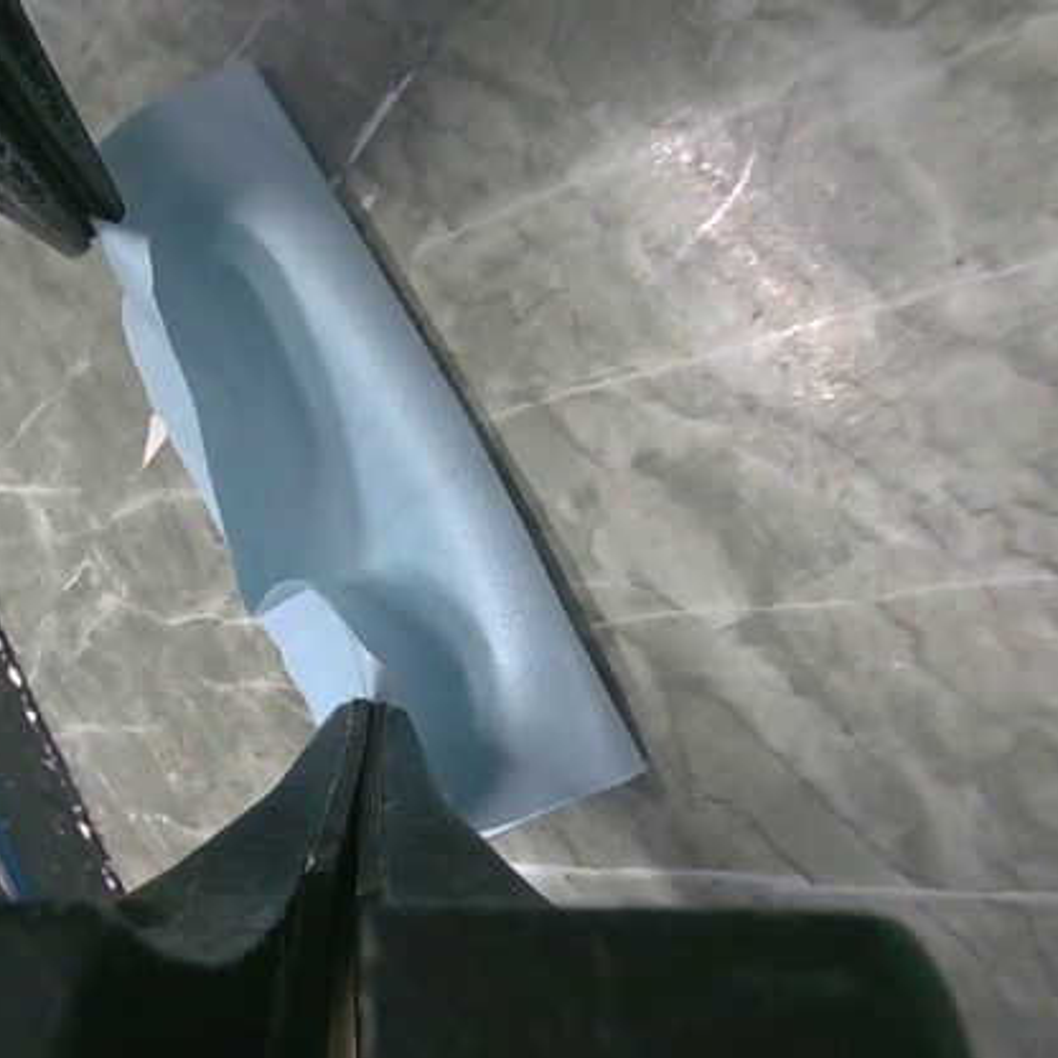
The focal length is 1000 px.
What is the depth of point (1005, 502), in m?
0.114
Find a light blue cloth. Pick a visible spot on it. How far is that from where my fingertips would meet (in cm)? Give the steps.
Where the fingertips would meet: pixel (369, 729), depth: about 14.9 cm
Light blue cloth: pixel (390, 570), depth: about 17.2 cm
Ahead = object depth - fingertip depth = 17.2 - 14.9 = 2.3 cm
Right of the fingertips: about 0.3 cm
Down from the fingertips: about -2.4 cm
Total distance = sqrt(ahead^2 + right^2 + down^2) = sqrt(2.3^2 + 0.3^2 + (-2.4)^2) = 3.3 cm
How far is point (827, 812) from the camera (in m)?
0.137
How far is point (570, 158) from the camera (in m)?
0.141
